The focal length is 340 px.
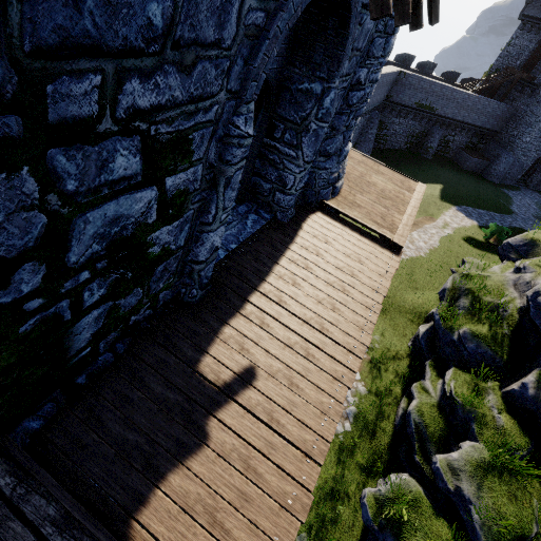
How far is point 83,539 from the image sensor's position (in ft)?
9.39

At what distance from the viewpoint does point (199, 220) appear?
4409mm

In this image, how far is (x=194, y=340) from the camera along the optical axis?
477cm

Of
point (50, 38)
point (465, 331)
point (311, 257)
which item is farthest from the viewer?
point (465, 331)

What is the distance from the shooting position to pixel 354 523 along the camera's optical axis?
30.1ft

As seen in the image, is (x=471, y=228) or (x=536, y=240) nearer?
(x=536, y=240)

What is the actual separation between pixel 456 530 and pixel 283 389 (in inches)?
268

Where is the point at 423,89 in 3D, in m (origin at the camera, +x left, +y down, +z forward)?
(-14.50, -17.36, 32.74)

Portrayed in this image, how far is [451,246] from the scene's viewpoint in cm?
2286

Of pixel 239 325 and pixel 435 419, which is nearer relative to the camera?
pixel 239 325

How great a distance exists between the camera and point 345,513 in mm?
9349

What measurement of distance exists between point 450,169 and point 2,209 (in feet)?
140

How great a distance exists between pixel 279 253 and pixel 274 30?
13.6 ft

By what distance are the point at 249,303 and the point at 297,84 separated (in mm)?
4082

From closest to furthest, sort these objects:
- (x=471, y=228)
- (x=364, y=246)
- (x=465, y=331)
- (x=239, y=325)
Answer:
(x=239, y=325) < (x=364, y=246) < (x=465, y=331) < (x=471, y=228)

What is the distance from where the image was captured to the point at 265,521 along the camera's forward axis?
11.6 ft

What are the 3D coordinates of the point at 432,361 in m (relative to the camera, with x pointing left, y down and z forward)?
(-5.42, 3.04, 11.76)

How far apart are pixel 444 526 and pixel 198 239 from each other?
340 inches

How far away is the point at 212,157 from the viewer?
12.4ft

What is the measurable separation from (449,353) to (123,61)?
40.6 feet

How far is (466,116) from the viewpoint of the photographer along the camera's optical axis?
36.5m

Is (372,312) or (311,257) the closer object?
(372,312)

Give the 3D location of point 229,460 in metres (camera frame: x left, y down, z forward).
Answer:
(0.47, 2.13, 3.82)
